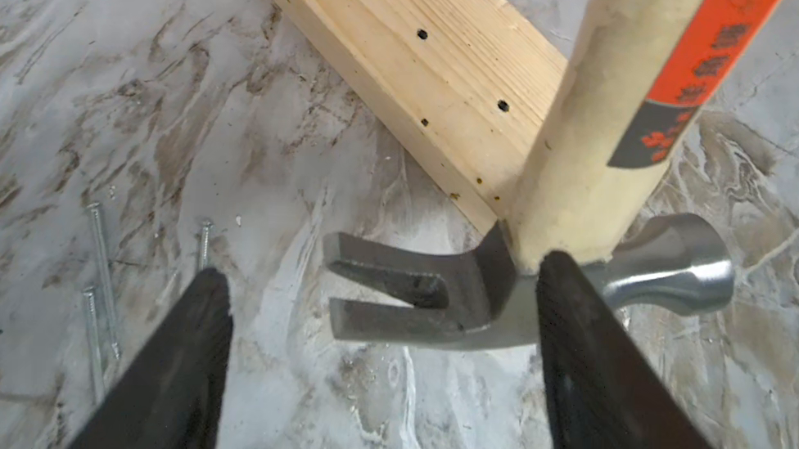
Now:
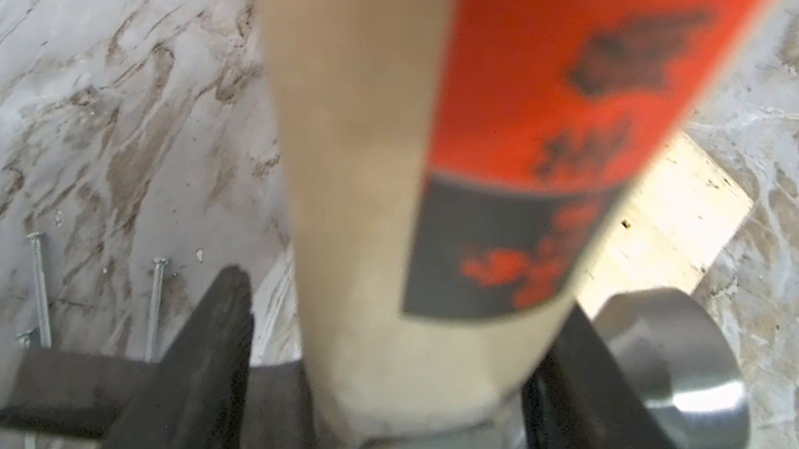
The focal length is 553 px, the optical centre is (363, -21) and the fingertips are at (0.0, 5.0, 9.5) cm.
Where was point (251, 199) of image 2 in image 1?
[281, 174]
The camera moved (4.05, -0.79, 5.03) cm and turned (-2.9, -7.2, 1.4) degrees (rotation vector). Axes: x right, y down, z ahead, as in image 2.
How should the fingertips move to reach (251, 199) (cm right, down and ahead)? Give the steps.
In image 1: (281, 174)
Lens distortion: small
Corrected for the turn = (281, 174) rotated by (2.9, 7.2, -1.4) degrees = (356, 142)
Parallax in x = 356 - 251 = 105 px
Pixels from centre = 356 - 363 = -7 px
Depth = (focal length × move right - pixels from centre × move ahead) / parallax = (553 × 4.05 - (-7) × 5.03) / 105 = (2239.65 - (-35.21)) / 105 = 2274.86 / 105 = 21.7 cm
Right of the camera ≈ -4.4 cm
Down from the camera ≈ 8.1 cm
From the fingertips = (right, down, depth) - fingertips = (-4.4, 8.1, 21.7) - (0.0, 5.0, 9.5) = (-4.4, 3.1, 12.2) cm
If I closed now, would that point be between the fingertips? no
